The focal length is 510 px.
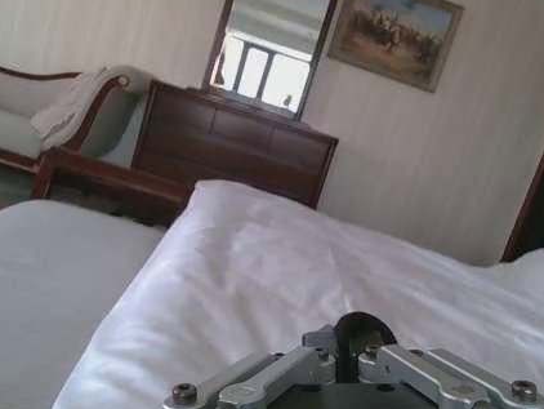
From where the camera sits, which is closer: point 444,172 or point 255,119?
point 255,119

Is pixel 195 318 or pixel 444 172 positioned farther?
pixel 444 172

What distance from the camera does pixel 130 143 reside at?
3.42 metres

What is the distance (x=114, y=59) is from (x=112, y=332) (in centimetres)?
316.2

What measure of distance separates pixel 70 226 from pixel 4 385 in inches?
29.24

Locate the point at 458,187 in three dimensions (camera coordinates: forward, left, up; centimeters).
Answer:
(366.0, -137.6, 12.4)

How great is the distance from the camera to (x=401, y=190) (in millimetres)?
3655

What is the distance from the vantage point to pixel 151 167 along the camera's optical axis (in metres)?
3.12

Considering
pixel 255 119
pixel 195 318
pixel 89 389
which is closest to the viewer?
pixel 89 389

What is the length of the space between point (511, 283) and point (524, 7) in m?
2.63

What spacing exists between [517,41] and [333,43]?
4.306 ft

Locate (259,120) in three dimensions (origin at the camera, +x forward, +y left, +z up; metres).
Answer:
(3.091, 0.067, 0.501)

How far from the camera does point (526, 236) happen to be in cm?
354.2

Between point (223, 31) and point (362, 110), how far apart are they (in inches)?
42.17

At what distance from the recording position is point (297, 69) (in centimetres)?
346.4

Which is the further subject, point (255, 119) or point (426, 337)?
point (255, 119)

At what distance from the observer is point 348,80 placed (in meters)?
3.52

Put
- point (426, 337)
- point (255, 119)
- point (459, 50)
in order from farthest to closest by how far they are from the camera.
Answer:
point (459, 50), point (255, 119), point (426, 337)

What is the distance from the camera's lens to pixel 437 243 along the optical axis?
373.0cm

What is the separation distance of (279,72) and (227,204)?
2253mm

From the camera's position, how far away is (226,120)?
3.08 meters

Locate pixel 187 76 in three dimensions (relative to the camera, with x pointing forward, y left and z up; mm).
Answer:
(3485, 557, 852)

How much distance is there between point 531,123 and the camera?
3588 mm
